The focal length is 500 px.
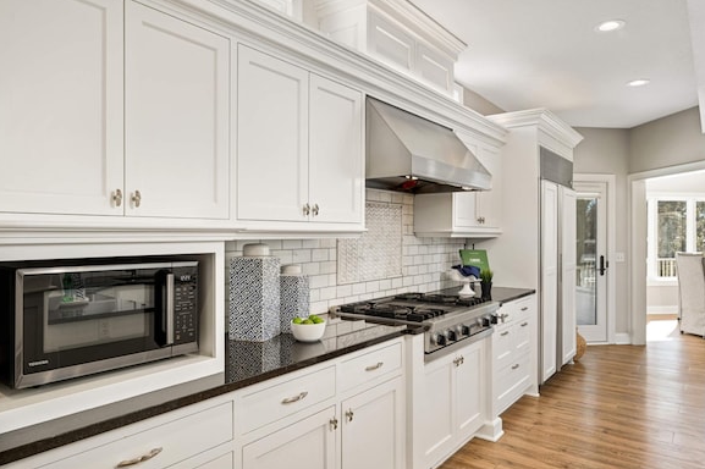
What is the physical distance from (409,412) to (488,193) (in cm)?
235

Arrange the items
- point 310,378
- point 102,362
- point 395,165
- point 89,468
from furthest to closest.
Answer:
point 395,165 → point 310,378 → point 102,362 → point 89,468

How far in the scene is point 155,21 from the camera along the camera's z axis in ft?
5.52

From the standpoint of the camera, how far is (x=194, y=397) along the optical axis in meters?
1.58

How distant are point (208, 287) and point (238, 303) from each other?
1.53 feet

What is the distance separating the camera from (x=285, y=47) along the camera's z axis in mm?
2194

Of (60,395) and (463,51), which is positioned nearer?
(60,395)

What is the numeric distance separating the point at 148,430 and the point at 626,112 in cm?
614

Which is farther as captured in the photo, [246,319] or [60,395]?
[246,319]

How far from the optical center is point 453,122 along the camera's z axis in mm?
3681

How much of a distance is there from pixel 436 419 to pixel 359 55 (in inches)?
83.0

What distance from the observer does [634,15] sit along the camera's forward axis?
128 inches

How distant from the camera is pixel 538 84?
4.72m

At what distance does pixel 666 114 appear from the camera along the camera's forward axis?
596cm

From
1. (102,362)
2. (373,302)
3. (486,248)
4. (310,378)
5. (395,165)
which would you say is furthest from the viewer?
(486,248)

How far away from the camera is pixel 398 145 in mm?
2708

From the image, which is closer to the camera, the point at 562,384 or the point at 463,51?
the point at 463,51

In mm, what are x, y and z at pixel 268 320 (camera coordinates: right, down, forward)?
(-397, 406, 2339)

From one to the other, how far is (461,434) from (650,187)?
7658 millimetres

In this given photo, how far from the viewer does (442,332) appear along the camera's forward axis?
2.86m

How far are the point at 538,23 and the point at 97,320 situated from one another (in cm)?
325

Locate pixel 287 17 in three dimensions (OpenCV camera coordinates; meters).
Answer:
(-0.28, -0.94, 2.14)

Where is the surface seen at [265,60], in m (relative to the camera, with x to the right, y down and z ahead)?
(-0.37, -0.75, 2.14)
